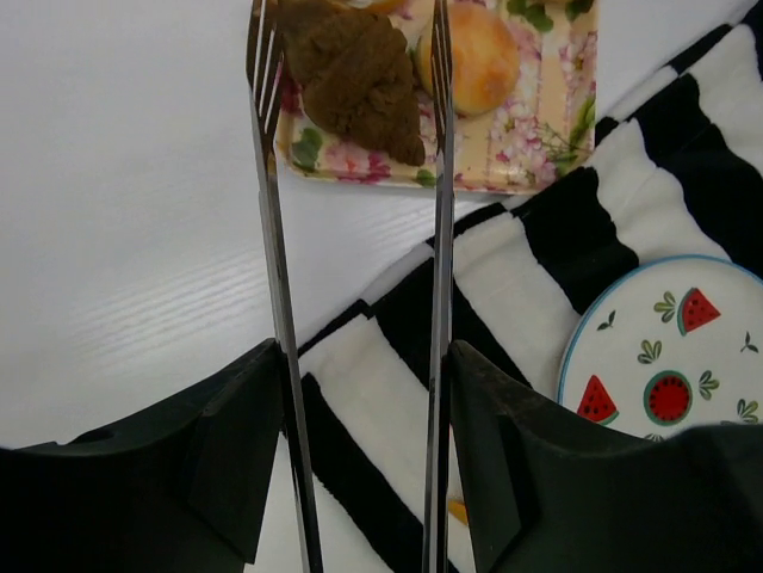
Is the golden bun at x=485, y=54 in the direction the gripper goes when it moves left in the camera image? no
If one arm comes in from the left edge of the photo and another from the right, which arm is farther from the floral tray at x=518, y=148, right or left? left
